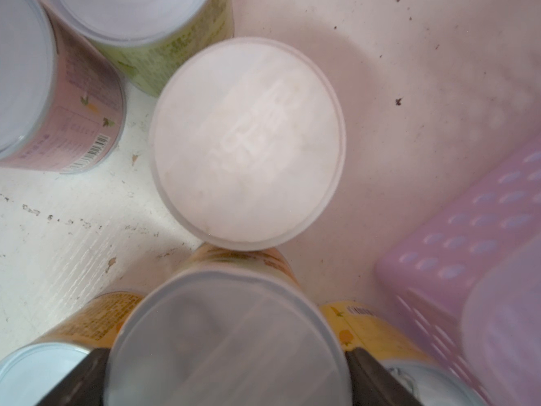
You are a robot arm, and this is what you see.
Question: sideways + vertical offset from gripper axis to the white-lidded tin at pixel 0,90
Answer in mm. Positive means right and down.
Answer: [-97, -78]

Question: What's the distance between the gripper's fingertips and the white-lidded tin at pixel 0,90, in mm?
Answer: 137

